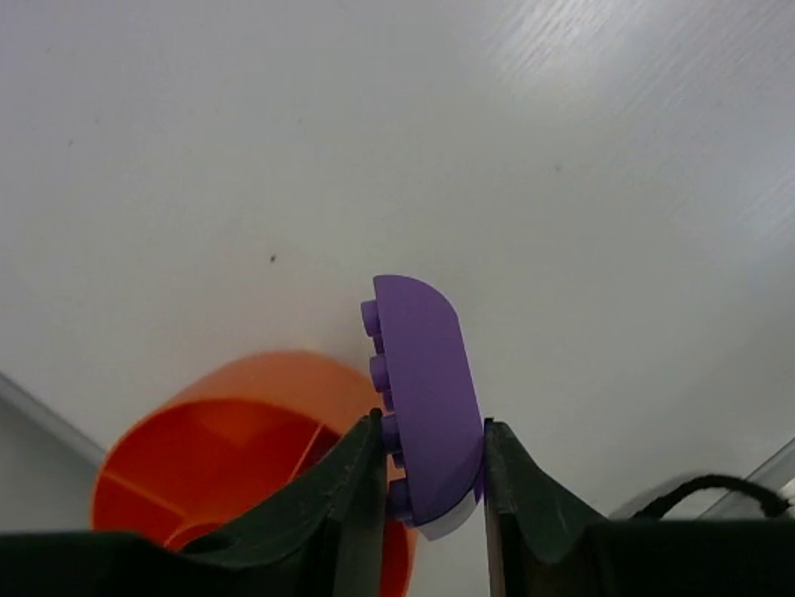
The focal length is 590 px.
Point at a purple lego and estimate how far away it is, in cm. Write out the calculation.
Location: (433, 436)
Opposite edges: (410, 279), (444, 534)
Size in pixels = sqrt((444 - 410)^2 + (534 - 279)^2) = 257 px
True size ≈ 6.2 cm
Distance from the camera = focal length * true size / size in pixels = 590 * 6.2 / 257 = 14.2 cm
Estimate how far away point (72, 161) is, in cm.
30.7
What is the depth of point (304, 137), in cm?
30.0
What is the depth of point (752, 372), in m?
0.330
